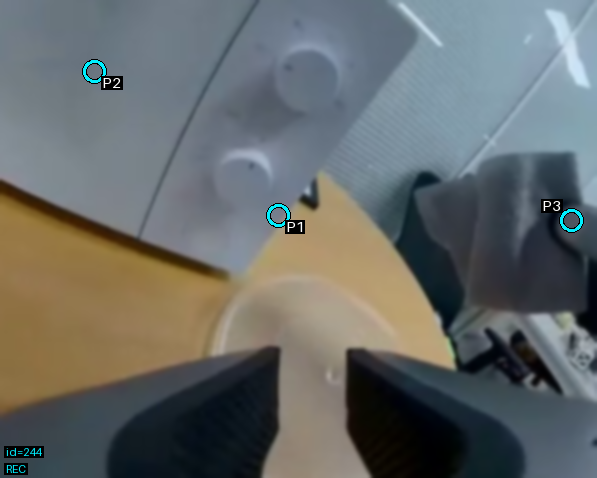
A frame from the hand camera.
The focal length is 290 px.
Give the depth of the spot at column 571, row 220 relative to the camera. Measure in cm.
12.6 centimeters

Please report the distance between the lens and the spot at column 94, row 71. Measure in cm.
13.6 centimeters

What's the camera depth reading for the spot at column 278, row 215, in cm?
22.4 centimeters

